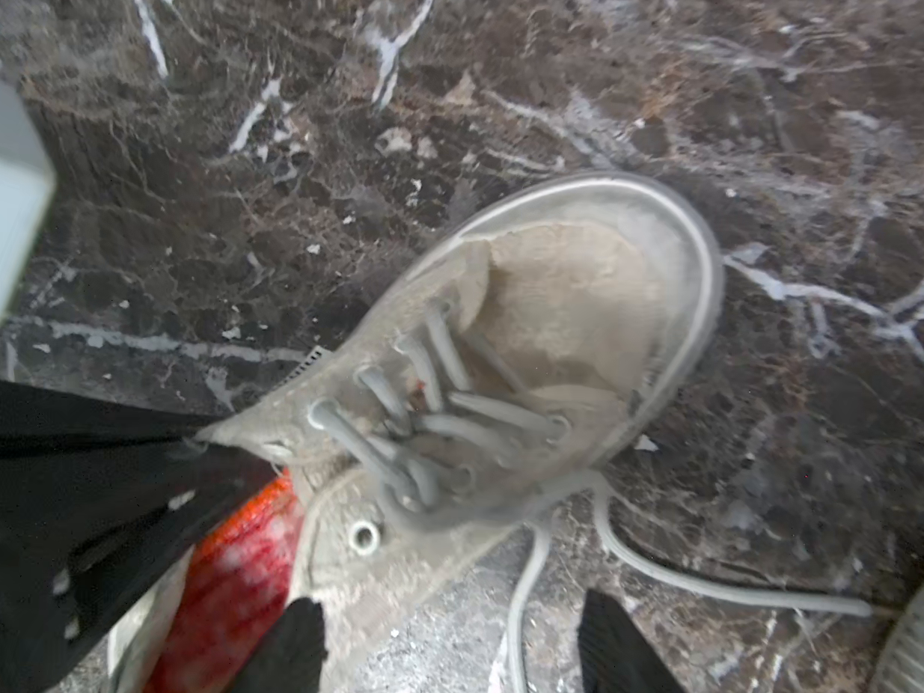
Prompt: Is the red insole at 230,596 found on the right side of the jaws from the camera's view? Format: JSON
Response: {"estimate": false}

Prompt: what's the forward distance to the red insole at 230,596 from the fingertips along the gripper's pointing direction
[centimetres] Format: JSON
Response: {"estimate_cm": 4.1}

